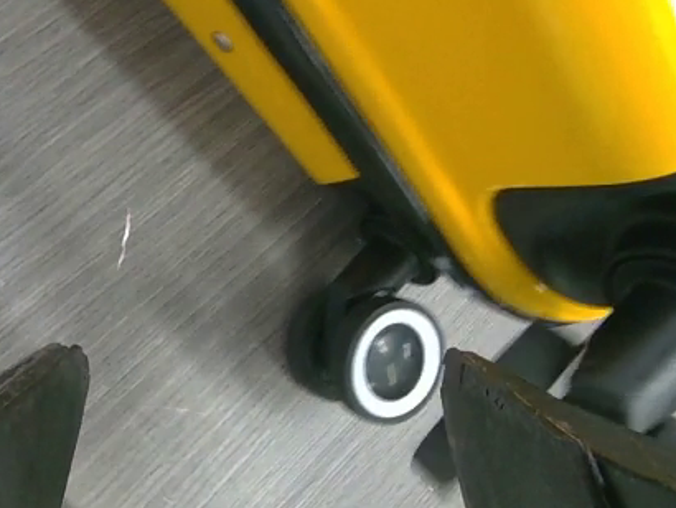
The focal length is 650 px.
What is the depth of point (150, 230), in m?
0.28
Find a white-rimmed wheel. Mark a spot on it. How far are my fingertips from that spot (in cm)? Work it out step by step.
Where the fingertips would meet: at (262, 360), depth ≈ 14.9 cm
White-rimmed wheel: at (391, 342), depth ≈ 27.3 cm
Forward = object depth − fingertip depth = 27.3 − 14.9 = 12.4 cm
Right of the fingertips ≈ 5.2 cm
Down from the fingertips ≈ 0.8 cm
Straight-line distance = √(forward² + right² + down²) = √(12.4² + 5.2² + 0.8²) = 13.5 cm
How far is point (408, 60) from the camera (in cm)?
19.1
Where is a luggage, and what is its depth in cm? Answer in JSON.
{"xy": [551, 71], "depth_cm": 15.9}
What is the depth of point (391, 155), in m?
0.23
